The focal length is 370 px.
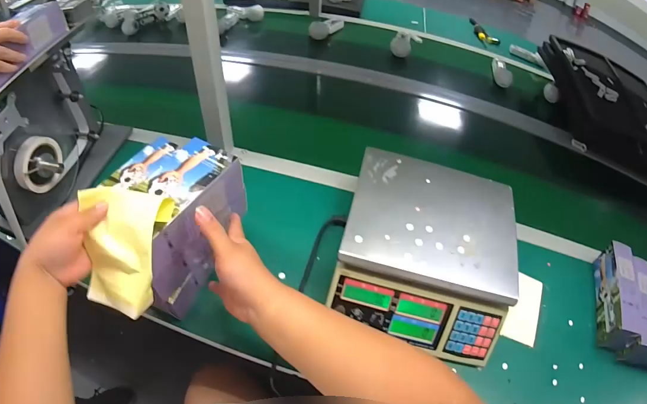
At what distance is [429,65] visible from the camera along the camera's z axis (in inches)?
41.43

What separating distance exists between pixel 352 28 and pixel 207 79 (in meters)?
0.739

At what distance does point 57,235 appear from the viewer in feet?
1.034

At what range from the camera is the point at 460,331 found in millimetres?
469

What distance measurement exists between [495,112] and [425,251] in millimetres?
658

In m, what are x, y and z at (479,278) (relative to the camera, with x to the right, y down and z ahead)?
(0.220, 0.101, 0.467)

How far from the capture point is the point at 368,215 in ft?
1.703

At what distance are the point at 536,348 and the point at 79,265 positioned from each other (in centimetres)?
67.1

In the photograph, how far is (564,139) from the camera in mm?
843

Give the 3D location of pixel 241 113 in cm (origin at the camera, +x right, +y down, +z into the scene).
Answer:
(-31.5, -35.2, 138.1)

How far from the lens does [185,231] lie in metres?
0.402

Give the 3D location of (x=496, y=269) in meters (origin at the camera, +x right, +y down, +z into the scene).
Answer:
(0.251, 0.092, 0.474)

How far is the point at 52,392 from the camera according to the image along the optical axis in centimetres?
24.6

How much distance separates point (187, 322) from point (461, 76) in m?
1.021

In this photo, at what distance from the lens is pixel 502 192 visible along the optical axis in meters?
0.569

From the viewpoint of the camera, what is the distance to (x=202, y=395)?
61.4cm
